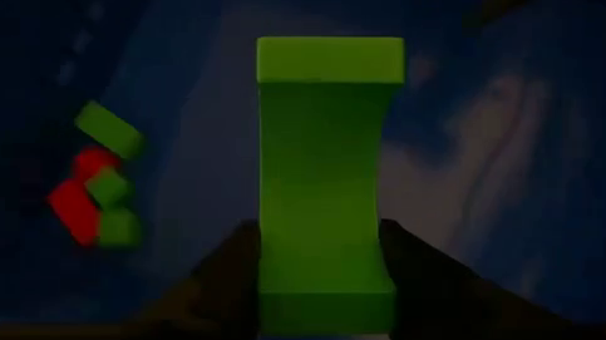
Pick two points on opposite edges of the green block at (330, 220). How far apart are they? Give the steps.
Actual span ≈ 6.4 cm
Edges: (330, 37), (330, 334)
Span in pixels = 334 - 37 = 297 px
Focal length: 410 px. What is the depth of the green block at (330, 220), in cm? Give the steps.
Depth = focal length * actual span / span in pixels = 410 * 6.4 / 297 = 8.8 cm
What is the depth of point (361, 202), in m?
0.096
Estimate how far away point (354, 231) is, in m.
0.094
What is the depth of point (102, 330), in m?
0.035
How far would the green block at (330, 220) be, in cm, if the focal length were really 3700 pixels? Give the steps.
Depth = focal length * actual span / span in pixels = 3700 * 6.4 / 297 = 79.7 cm
